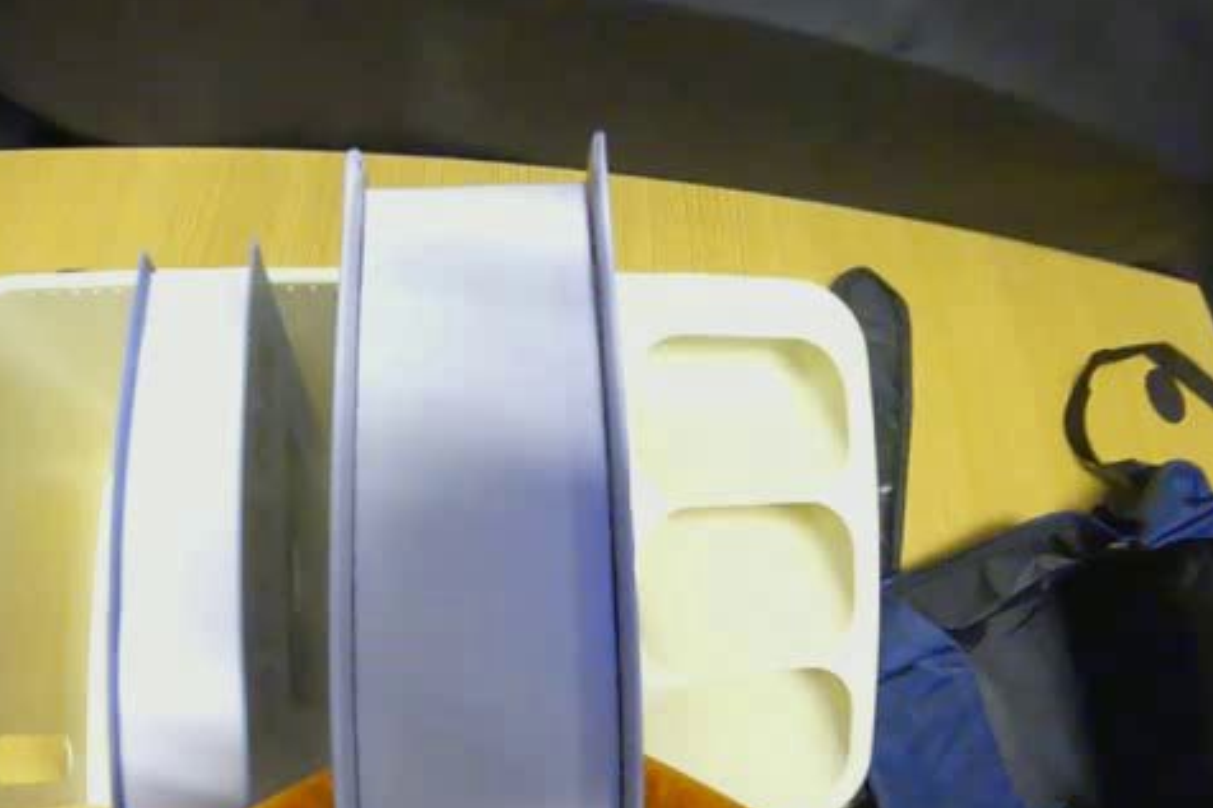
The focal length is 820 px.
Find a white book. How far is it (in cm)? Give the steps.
Location: (488, 628)
Edge pixels: (332, 667), (635, 654)
Size in the image = √((635 − 332)² + (667 − 654)²) = 303 px
Actual size ≈ 4.1 cm
Depth = focal length × actual size / size in the image = 820 × 4.1 / 303 = 11.1 cm
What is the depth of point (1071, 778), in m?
0.371
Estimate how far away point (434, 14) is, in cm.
41.1
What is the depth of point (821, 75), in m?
0.426
